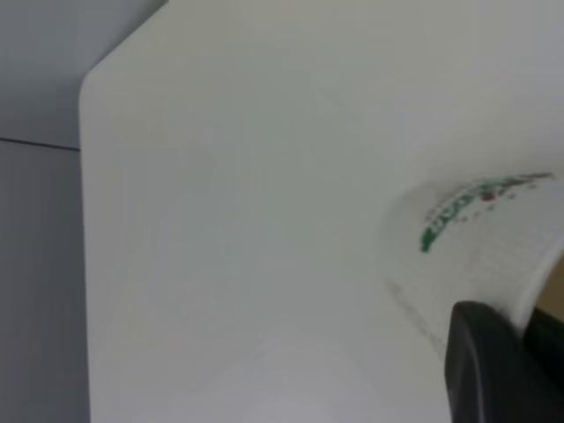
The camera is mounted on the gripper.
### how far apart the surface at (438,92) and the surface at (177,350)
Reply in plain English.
Somewhere around 27.9 cm.

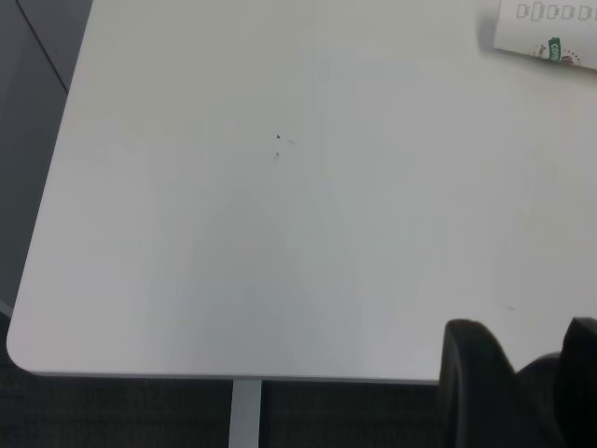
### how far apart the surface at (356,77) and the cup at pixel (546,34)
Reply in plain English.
Somewhere around 19.6 cm.

